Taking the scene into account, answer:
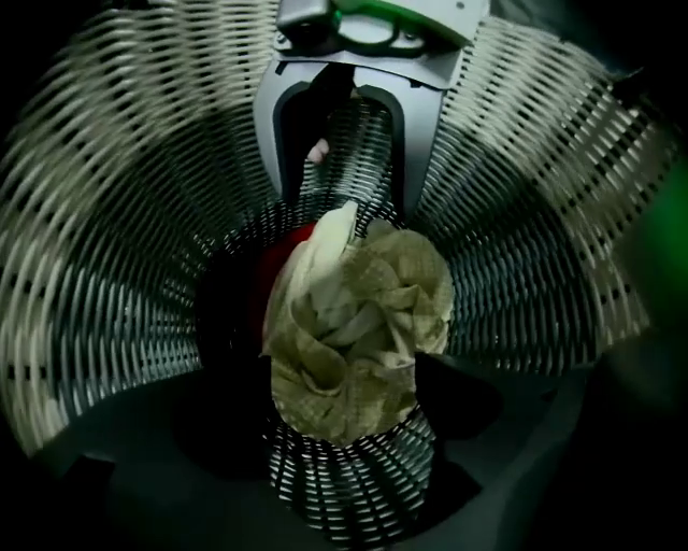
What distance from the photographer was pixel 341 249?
19.3cm

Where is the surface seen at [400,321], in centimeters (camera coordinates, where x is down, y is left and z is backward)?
(4.3, -5.5, -15.0)

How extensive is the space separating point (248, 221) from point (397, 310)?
0.762 ft

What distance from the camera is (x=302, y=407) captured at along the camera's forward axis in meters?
0.130

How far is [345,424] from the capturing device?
0.123 m

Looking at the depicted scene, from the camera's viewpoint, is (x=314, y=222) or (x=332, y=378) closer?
(x=332, y=378)

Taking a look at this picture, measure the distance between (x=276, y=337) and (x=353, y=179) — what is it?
0.245 meters

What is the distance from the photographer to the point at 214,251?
7.23 inches

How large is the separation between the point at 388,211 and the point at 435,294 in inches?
5.72

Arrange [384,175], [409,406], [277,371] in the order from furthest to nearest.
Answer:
[384,175], [277,371], [409,406]

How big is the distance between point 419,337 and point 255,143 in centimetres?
27.6

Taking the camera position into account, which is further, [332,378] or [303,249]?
[303,249]

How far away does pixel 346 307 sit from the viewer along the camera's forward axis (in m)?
0.166

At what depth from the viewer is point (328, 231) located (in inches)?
7.98

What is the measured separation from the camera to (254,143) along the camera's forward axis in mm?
140

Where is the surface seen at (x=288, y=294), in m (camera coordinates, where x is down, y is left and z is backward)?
(0.020, 0.066, -0.183)

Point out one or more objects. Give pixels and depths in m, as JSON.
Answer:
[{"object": "red garment", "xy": [273, 269], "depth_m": 0.244}, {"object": "yellowish cloth", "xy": [354, 322], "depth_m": 0.163}]

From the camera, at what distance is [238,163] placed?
0.145m
